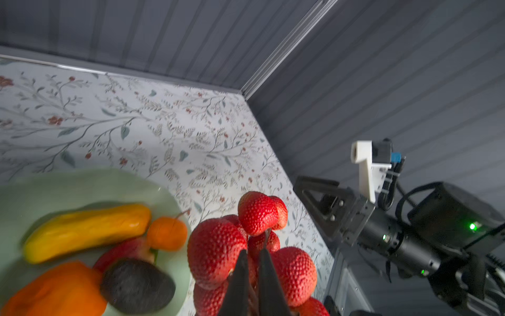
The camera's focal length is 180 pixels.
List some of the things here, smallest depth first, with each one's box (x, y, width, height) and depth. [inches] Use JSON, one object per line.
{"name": "orange bell pepper", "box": [0, 261, 107, 55], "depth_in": 6.8}
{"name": "dark green avocado", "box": [100, 258, 76, 56], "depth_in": 7.2}
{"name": "red fruit", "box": [93, 237, 62, 36], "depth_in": 9.3}
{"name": "small orange fruit", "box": [147, 217, 41, 34], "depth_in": 9.4}

